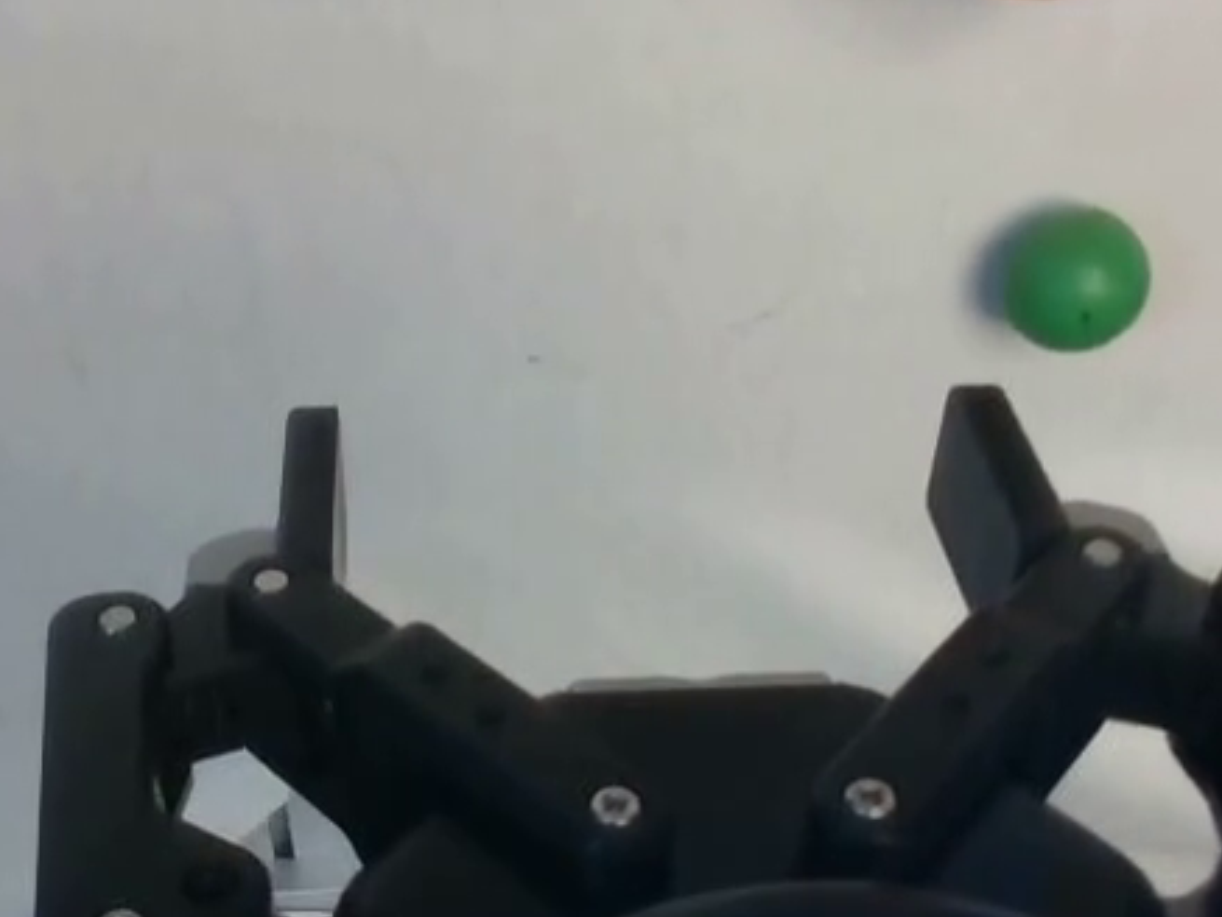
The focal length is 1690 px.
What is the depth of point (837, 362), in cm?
56.8
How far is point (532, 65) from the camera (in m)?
0.50
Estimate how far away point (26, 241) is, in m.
0.54
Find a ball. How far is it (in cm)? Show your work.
Pixel: (1075, 278)
Edge pixels: (1077, 208), (1077, 350)
Apparent span = 350 - 208 = 142 px
Actual span ≈ 4.2 cm
Distance from the camera = focal length · actual span / apparent span = 1690 · 4.2 / 142 = 50.0 cm
